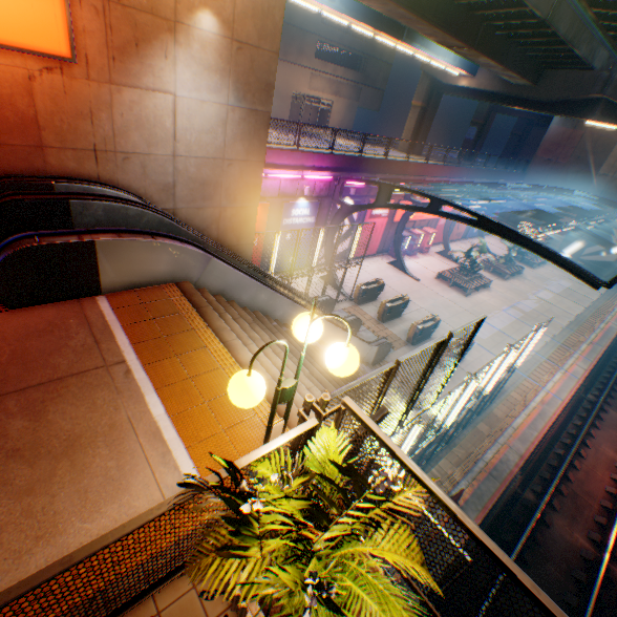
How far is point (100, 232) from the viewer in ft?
18.1

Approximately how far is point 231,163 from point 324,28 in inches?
1393

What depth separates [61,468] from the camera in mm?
3408

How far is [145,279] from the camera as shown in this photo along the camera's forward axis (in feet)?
20.1

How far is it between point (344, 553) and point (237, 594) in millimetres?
852

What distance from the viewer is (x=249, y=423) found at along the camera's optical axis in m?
4.28

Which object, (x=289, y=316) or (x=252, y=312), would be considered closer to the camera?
(x=252, y=312)

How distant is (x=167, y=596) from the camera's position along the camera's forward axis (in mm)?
2789

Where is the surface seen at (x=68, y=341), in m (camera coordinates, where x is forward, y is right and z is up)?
(4.78, -3.40, -0.46)

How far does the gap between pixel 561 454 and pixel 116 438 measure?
18119 mm

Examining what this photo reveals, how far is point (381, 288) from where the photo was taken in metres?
20.3

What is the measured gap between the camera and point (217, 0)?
8079 mm

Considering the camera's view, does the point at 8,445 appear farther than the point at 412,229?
No

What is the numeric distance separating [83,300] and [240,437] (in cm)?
366

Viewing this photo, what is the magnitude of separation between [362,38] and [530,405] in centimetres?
4379

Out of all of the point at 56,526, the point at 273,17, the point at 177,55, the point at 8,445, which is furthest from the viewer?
the point at 273,17

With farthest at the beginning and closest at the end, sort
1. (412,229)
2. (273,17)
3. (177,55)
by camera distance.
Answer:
(412,229) → (273,17) → (177,55)

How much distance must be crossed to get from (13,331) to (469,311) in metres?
22.8

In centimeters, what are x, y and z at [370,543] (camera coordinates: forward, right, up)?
(264, 49, -182)

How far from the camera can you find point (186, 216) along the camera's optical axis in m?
10.6

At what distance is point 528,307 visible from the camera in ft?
80.5

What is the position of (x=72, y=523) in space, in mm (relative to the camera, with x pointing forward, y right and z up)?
(3060, -2113, -1923)
